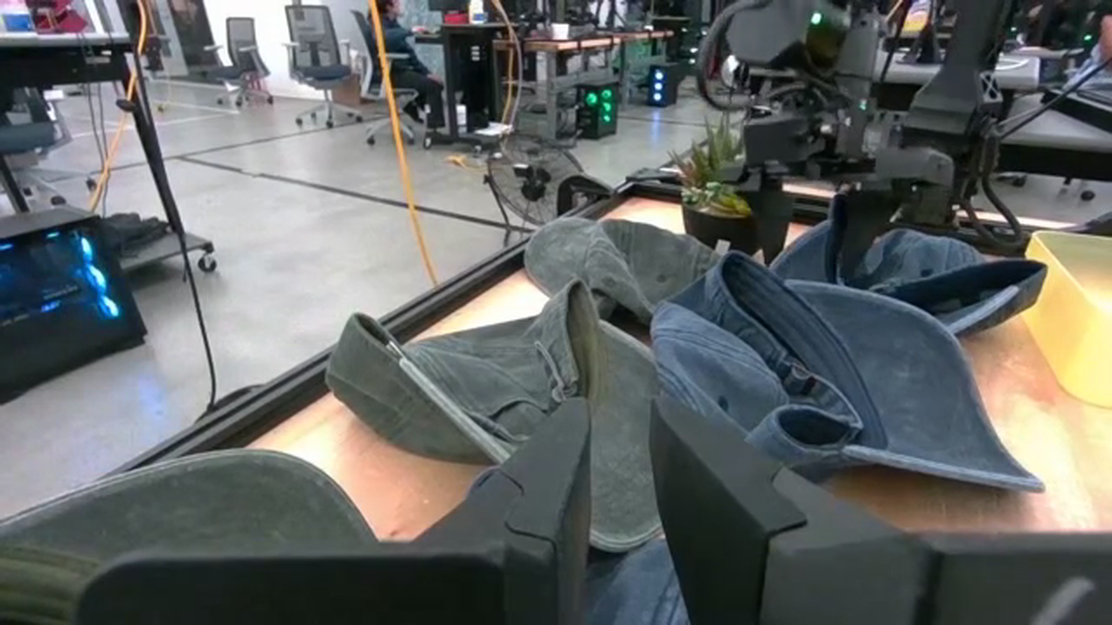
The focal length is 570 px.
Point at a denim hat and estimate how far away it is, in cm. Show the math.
Pixel: (808, 361)
Opposite edges: (653, 329), (993, 429)
Span in the image = √((993 − 653)² + (429 − 329)²) = 354 px
Actual span ≈ 22.1 cm
Depth = focal length × actual span / span in the image = 570 × 22.1 / 354 = 35.6 cm
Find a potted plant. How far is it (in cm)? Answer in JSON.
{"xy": [720, 219], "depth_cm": 57.5}
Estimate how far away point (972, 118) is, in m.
0.591
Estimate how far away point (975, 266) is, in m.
0.436
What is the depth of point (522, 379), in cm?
38.0
